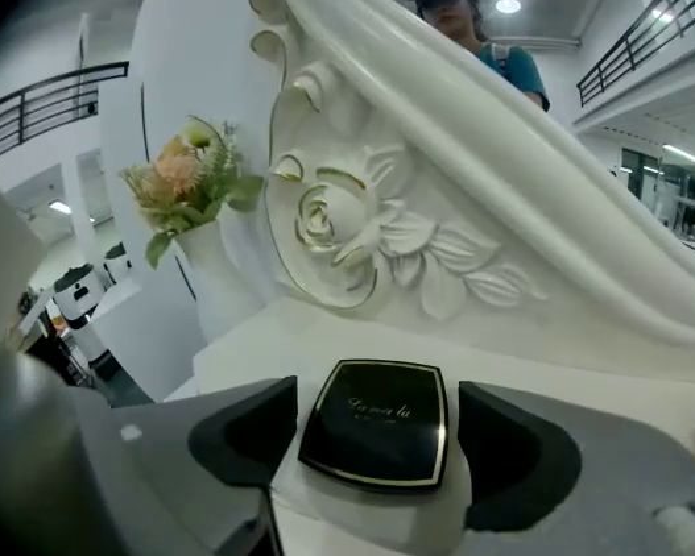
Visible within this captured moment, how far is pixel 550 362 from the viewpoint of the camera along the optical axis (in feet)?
0.27

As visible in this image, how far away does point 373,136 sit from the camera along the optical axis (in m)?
0.10

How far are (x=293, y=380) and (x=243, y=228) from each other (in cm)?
24.1

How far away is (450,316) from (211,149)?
11.05 inches

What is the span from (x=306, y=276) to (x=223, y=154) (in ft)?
0.56

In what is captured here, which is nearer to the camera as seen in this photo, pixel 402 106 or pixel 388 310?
pixel 402 106

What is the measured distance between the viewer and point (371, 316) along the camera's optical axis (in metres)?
0.17

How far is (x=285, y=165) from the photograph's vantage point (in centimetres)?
14.6

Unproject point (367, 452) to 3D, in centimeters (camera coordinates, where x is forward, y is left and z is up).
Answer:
(6.8, -0.6, -7.5)

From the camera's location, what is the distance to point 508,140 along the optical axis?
5.5 centimetres

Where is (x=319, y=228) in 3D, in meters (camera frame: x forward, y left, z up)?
(0.126, 0.018, 0.031)

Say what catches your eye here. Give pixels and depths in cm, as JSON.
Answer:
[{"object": "black square compact", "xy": [377, 424], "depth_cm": 7.8}]

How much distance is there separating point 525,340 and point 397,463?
4.09 inches

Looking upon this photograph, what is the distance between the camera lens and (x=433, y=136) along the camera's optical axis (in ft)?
0.24

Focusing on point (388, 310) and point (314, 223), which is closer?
point (314, 223)

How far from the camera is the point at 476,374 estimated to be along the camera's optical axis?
10.4cm

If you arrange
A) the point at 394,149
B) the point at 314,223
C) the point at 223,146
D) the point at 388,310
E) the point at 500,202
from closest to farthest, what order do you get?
1. the point at 500,202
2. the point at 394,149
3. the point at 314,223
4. the point at 388,310
5. the point at 223,146

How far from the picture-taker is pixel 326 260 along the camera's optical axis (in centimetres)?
15.6
